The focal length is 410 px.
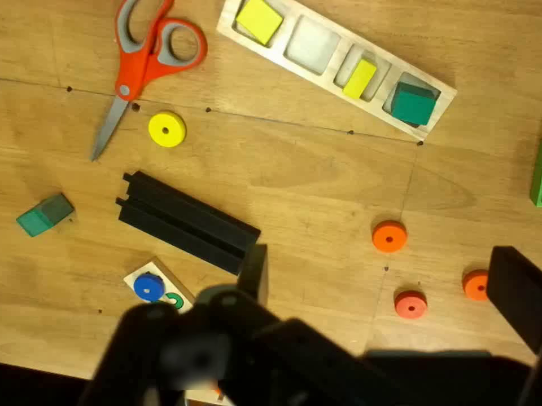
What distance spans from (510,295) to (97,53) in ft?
1.37

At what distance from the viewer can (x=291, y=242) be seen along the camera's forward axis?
0.48 m

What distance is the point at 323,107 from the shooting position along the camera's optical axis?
397mm

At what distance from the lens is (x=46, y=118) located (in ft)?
1.53

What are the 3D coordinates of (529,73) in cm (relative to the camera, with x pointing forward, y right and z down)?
(34.7, 22.6, -11.3)

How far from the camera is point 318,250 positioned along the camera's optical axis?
1.555 feet

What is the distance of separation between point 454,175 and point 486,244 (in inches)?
3.60

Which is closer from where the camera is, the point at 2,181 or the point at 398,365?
the point at 398,365

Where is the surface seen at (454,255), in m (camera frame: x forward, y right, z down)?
(0.442, 0.202, 0.058)

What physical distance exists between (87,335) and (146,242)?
0.680 feet

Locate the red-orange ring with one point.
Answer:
[410, 304]

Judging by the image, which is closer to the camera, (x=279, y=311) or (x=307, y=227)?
(x=307, y=227)

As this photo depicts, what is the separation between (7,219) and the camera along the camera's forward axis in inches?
21.38

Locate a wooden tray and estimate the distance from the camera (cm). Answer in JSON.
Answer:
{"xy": [335, 61], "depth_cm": 36.5}

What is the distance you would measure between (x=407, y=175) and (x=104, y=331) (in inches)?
18.59

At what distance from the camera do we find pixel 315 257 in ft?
1.57

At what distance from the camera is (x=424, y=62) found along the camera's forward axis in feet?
1.18

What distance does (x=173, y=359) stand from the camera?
107 millimetres

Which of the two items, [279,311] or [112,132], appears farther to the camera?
[279,311]
